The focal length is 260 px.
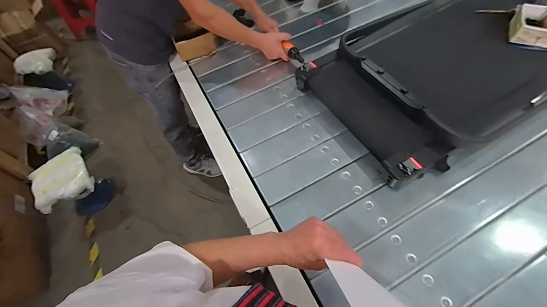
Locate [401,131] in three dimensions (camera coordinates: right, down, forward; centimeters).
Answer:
(43.0, -7.3, 87.0)

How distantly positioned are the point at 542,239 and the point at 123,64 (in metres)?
1.388

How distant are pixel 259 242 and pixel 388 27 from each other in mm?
890

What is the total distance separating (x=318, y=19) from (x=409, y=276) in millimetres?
1057

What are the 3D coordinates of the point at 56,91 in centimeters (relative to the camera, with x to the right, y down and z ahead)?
(-153.0, -43.9, 182.8)

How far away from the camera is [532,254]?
22.83 inches

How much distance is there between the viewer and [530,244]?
590 mm

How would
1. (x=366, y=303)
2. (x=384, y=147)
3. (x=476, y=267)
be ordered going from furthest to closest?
(x=384, y=147) > (x=476, y=267) > (x=366, y=303)

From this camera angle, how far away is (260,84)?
997 mm

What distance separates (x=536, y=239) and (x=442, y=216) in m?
0.197

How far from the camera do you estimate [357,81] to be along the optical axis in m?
0.894

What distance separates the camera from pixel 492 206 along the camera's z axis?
0.645 meters

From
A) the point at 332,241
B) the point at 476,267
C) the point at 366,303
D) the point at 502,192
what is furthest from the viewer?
the point at 502,192

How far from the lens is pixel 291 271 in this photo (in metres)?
0.600

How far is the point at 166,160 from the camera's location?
173.2 cm

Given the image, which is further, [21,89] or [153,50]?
[21,89]

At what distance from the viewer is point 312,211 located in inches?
26.78

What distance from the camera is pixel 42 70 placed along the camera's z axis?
2.078 m

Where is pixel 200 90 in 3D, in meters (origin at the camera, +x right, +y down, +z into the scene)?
(-0.273, -0.234, 0.963)

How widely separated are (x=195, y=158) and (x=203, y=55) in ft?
2.046

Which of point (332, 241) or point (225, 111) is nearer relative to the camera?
point (332, 241)

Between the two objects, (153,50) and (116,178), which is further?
(116,178)

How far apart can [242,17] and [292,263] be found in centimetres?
109.6
